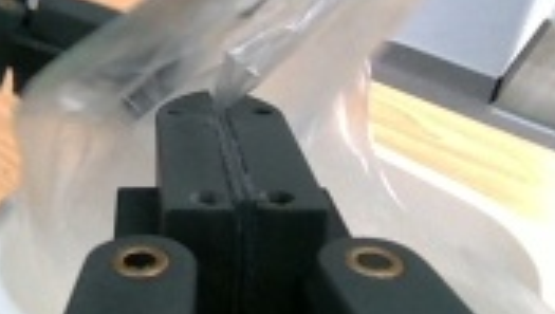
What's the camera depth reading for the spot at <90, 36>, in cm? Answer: approx. 14.1 cm
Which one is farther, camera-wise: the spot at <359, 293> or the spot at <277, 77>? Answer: the spot at <277, 77>
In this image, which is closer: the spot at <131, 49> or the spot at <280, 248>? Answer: the spot at <280, 248>
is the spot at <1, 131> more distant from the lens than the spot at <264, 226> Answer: yep
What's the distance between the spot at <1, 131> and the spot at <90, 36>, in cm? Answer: approx. 34.8 cm
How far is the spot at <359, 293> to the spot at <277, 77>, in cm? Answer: approx. 7.9 cm
